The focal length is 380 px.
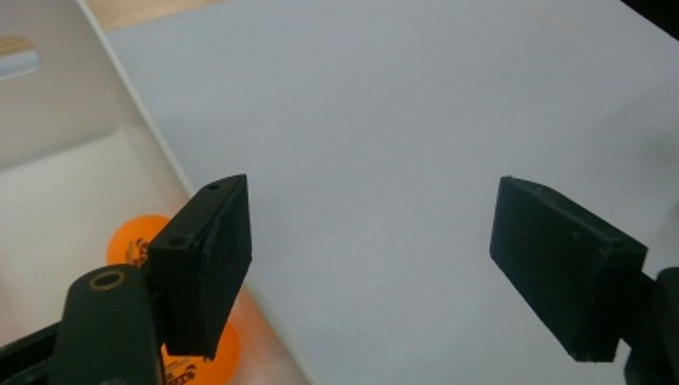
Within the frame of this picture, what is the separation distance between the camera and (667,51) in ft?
1.424

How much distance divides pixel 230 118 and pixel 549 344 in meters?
0.262

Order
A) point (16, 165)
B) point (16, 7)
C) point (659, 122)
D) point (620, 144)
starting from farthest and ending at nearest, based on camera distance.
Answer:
point (659, 122), point (620, 144), point (16, 165), point (16, 7)

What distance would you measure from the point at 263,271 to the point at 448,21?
0.316 metres

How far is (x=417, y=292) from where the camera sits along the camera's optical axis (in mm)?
236

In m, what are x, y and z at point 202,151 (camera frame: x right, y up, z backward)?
(-0.094, 0.028, -0.257)

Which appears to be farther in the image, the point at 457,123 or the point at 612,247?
the point at 457,123

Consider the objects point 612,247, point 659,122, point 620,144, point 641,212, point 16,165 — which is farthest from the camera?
point 659,122

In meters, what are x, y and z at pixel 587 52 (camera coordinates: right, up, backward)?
(0.266, 0.150, -0.406)

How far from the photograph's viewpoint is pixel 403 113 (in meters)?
0.309

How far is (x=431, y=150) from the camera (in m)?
0.297

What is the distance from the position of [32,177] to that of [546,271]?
0.269 meters

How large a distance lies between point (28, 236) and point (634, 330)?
0.265 meters

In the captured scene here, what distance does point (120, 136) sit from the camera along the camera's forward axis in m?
0.243

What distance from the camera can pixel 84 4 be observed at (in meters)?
0.169

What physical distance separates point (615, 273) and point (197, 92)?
0.279 m

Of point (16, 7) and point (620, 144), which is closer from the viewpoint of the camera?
point (16, 7)

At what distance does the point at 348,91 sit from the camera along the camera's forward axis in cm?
31.0

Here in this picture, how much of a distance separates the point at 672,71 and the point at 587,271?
1.604ft

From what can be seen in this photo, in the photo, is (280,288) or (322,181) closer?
(280,288)

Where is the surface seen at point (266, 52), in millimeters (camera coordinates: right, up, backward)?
(-61, 116, -314)

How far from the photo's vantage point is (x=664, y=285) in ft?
0.210

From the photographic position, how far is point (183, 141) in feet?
0.850
